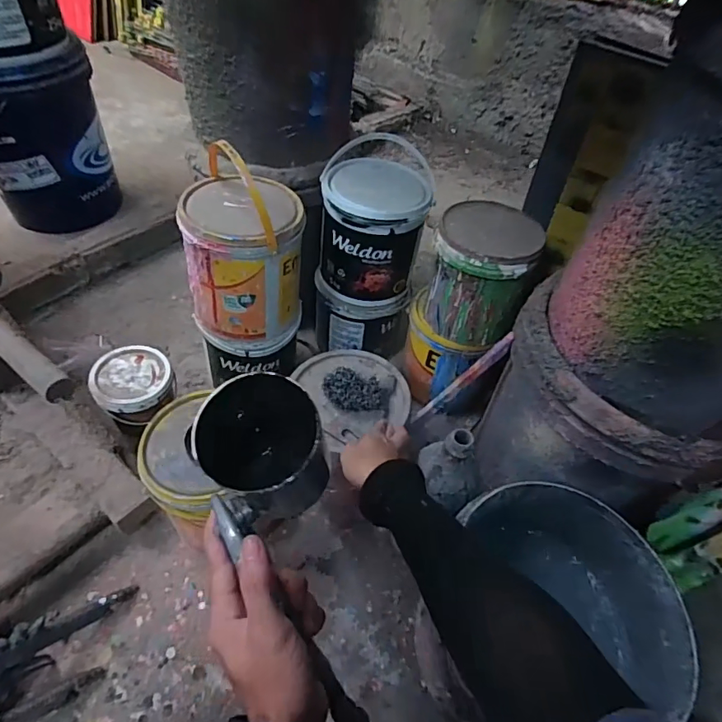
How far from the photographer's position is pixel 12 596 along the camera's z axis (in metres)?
0.696

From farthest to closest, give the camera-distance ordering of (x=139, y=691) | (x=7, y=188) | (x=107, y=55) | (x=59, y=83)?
1. (x=107, y=55)
2. (x=7, y=188)
3. (x=59, y=83)
4. (x=139, y=691)

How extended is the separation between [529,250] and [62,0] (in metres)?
2.593

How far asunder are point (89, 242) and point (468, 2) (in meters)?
1.458

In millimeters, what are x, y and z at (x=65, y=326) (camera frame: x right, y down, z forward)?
(-664, -77, 1064)

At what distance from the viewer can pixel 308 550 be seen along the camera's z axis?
2.510 ft

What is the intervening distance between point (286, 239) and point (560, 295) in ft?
1.207

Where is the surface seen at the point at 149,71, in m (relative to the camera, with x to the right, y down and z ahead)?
(-0.869, -1.191, 1.948)

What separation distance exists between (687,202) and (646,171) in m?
0.050

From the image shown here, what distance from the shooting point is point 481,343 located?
780 mm

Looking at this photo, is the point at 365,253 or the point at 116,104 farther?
the point at 116,104

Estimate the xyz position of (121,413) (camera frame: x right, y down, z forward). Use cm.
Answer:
(-40.2, 8.8, 79.4)

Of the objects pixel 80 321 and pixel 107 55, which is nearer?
pixel 80 321

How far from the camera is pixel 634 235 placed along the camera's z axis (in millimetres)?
414

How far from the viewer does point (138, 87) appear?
1.831 meters

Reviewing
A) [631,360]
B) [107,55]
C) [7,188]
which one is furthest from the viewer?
[107,55]

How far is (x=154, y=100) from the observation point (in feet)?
5.884

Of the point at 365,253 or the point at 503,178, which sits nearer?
the point at 365,253

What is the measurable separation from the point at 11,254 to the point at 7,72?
43.5cm

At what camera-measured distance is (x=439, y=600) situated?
0.395 metres

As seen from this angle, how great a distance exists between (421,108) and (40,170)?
52.58 inches

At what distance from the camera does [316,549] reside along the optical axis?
766mm

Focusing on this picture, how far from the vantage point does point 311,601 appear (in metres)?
0.341
